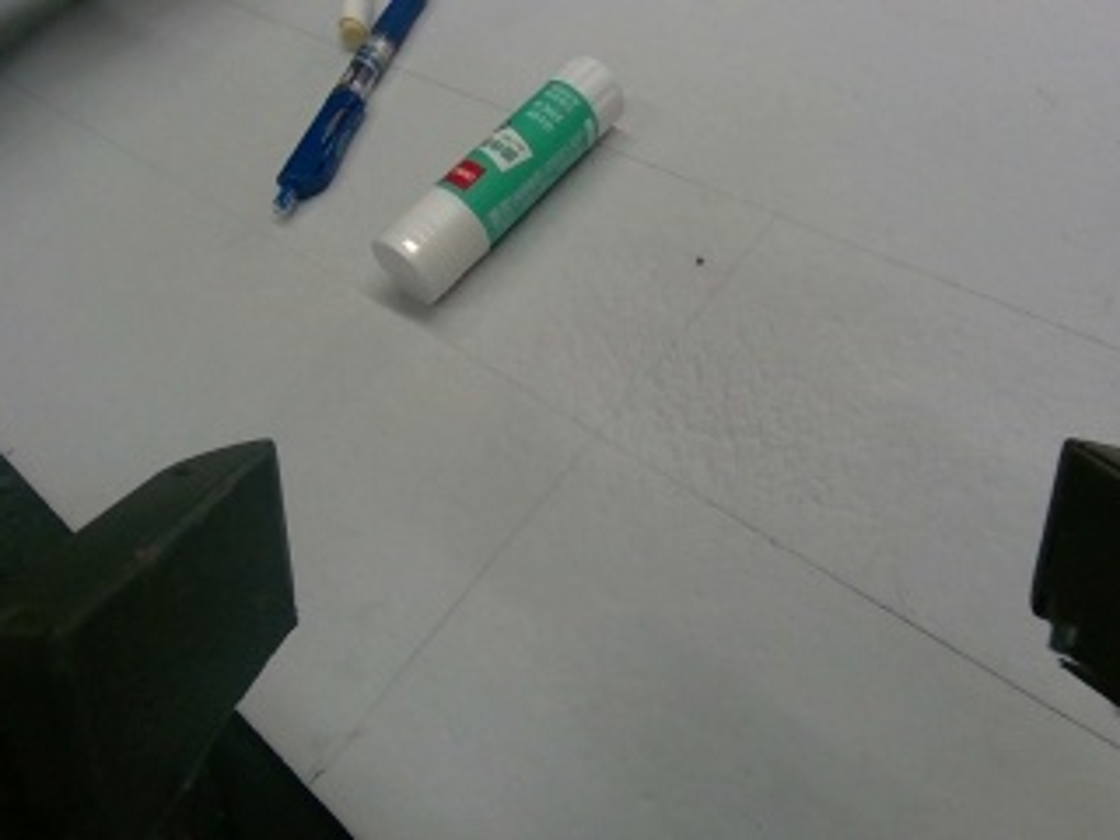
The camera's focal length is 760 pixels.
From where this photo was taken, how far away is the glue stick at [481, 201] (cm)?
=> 22.9 centimeters.
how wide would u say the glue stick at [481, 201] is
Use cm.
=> 2.4 centimeters.
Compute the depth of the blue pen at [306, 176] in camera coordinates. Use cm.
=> 27.1 centimeters.
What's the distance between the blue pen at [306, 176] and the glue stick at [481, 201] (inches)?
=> 3.3 inches.
